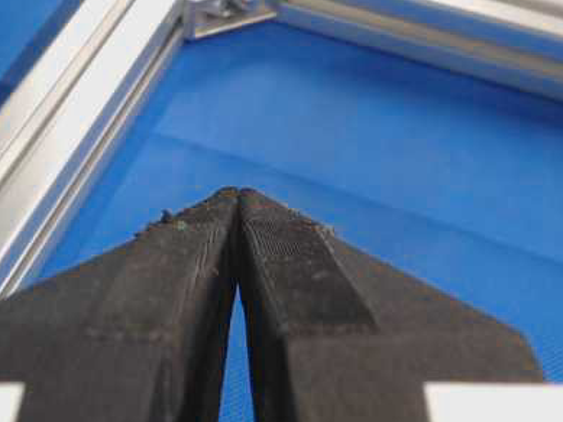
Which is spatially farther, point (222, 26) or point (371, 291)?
point (222, 26)

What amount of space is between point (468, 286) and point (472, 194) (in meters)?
0.04

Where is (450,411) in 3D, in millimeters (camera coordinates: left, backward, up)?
(-12, -67, -14)

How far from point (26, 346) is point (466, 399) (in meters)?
0.03

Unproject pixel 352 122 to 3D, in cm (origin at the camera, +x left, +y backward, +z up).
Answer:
(-2.5, -33.1, 3.2)

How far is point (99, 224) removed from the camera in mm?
288

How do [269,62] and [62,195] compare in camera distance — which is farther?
[269,62]

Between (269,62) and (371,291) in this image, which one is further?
(269,62)

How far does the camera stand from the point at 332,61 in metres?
0.35

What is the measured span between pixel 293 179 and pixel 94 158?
66mm

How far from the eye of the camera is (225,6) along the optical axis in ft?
1.13

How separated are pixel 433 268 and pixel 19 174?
0.13 metres

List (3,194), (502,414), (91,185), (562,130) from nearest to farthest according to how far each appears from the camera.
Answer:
(502,414) < (3,194) < (91,185) < (562,130)

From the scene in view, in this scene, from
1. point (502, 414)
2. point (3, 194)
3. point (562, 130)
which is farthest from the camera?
point (562, 130)

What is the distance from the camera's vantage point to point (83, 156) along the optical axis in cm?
28.2

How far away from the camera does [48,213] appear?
26.8cm

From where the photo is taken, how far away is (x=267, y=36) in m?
0.36

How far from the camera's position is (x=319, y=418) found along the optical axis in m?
0.07

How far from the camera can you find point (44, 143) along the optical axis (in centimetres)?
27.4

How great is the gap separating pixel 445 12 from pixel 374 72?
0.112 ft

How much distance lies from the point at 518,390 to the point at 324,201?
237mm

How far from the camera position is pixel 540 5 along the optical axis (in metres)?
0.34

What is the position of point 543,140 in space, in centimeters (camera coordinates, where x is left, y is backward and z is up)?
(-9.4, -33.5, 2.5)
